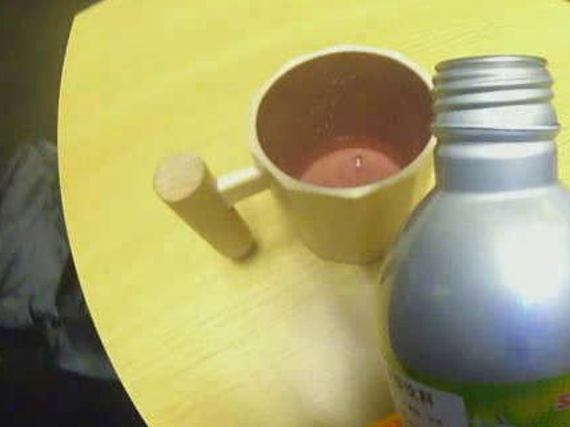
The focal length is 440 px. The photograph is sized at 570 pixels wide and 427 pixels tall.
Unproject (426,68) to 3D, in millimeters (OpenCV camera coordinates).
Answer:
(103, -136, 324)

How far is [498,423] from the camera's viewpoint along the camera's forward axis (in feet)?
0.23

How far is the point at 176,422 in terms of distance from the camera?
0.851 feet

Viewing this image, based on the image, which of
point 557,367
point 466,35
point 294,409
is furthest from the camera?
point 466,35

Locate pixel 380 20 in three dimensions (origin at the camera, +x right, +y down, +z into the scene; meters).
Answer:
(0.066, -0.204, 0.366)

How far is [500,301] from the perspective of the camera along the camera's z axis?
0.226 ft

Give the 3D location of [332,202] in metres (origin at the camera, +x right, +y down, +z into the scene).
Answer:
(0.019, -0.005, 0.175)

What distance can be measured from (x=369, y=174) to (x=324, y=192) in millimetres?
117

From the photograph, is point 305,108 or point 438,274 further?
point 305,108

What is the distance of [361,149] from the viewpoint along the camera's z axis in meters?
0.28

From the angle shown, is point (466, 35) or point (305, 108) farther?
point (466, 35)

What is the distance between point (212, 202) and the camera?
201 millimetres

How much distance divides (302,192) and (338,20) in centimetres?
28.5

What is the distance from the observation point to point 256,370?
25.3 cm

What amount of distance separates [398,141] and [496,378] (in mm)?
208

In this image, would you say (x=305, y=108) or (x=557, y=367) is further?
(x=305, y=108)

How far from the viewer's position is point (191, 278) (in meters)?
0.29

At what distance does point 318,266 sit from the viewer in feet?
0.88

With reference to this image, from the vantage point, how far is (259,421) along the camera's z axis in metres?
0.24

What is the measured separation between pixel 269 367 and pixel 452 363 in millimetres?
195

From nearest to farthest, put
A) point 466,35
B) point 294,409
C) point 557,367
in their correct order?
1. point 557,367
2. point 294,409
3. point 466,35

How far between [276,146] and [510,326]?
177 mm
